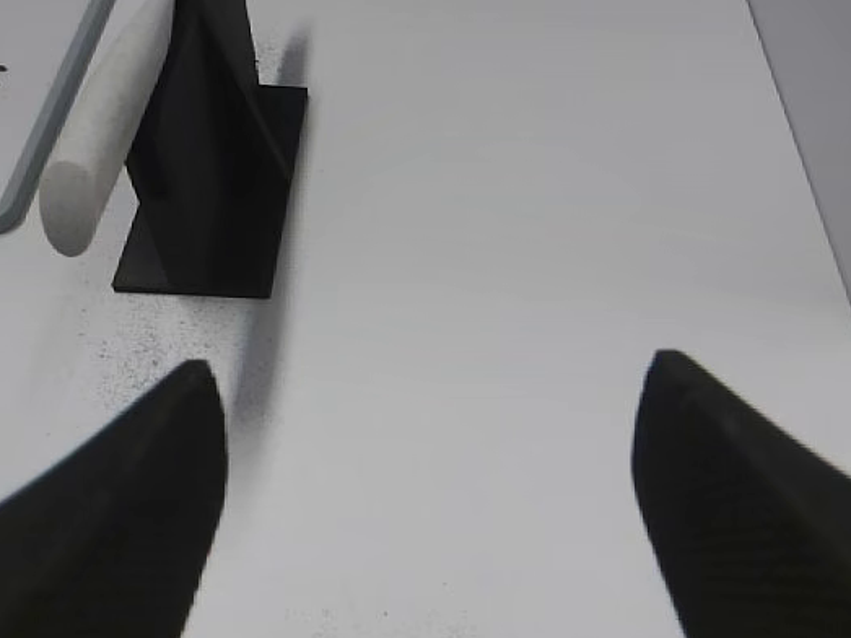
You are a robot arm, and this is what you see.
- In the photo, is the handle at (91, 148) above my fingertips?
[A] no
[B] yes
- [B]
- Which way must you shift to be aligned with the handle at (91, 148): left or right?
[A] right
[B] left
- [B]
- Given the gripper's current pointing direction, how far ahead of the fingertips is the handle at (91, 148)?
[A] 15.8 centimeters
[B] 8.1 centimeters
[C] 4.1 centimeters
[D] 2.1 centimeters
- [A]
